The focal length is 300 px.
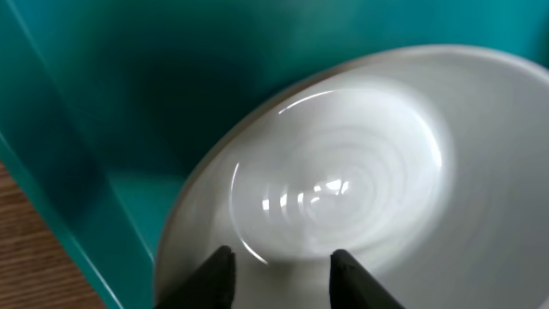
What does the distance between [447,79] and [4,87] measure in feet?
0.404

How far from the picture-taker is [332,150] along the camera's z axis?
10.4cm

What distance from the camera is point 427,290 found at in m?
0.111

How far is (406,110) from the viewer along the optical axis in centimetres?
9.9

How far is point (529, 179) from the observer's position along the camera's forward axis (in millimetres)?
88

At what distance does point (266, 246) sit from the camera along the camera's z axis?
0.117 m

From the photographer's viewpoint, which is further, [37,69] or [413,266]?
[413,266]

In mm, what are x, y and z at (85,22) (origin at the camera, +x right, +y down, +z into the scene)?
(-54, -37, 87)

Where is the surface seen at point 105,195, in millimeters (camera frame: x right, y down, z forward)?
(-59, 14, 106)

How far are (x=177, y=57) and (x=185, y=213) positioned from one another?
0.158 feet

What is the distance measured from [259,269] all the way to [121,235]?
0.174 ft

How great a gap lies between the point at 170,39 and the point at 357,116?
0.063 metres

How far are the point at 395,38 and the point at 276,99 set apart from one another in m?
0.045

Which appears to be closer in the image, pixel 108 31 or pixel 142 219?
pixel 108 31

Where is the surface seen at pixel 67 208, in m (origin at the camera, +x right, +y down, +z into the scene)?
(-0.065, 0.017, 0.096)

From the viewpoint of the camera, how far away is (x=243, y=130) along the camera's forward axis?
0.325 ft

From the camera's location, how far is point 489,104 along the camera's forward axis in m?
0.085

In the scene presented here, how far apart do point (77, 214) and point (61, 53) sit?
5.0 cm

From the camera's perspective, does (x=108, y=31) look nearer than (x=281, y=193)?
Yes

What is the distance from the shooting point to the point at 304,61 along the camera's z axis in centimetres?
9.9

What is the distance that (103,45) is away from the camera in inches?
3.53
